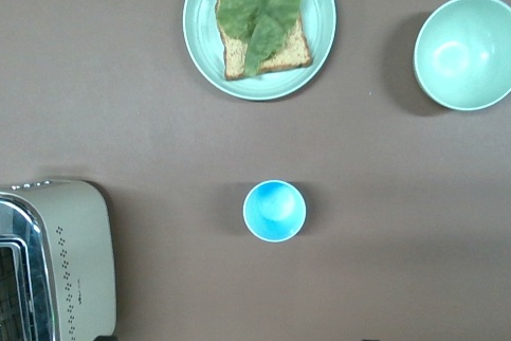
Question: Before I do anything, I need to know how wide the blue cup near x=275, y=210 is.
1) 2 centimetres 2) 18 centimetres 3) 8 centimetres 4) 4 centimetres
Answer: 3) 8 centimetres

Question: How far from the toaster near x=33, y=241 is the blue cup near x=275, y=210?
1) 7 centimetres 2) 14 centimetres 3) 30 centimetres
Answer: 3) 30 centimetres

